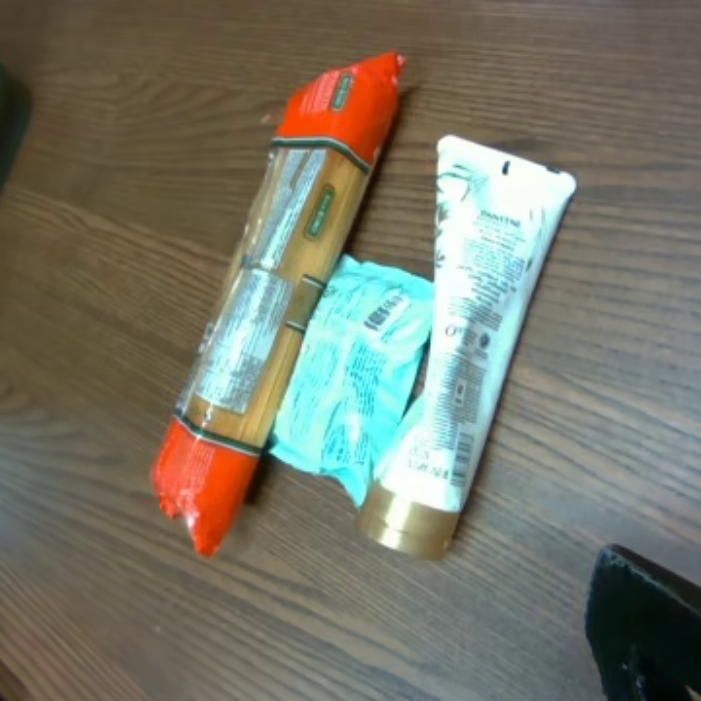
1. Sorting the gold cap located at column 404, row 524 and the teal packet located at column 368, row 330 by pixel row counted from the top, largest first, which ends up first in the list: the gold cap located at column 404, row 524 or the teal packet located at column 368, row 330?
The gold cap
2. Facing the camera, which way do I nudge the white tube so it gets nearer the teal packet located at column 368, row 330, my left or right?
Right
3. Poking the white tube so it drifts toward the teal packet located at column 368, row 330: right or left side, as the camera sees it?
Right
